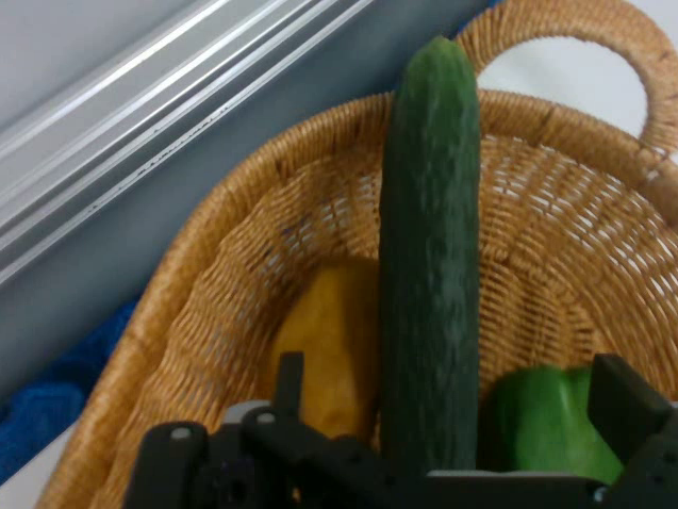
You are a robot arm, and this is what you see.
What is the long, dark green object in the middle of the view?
It is a cucumber.
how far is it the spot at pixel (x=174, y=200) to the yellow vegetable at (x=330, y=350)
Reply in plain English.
315 mm or so.
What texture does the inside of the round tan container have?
Woven, like wicker
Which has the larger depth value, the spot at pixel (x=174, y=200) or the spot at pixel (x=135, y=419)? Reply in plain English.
The spot at pixel (x=174, y=200) is the farther one.
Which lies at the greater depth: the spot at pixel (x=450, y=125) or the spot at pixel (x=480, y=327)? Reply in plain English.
The more distant is the spot at pixel (x=480, y=327).
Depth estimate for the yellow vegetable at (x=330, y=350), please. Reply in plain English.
It's roughly 261 mm from the lens.
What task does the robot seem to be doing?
Picking or placing vegetables in a basket
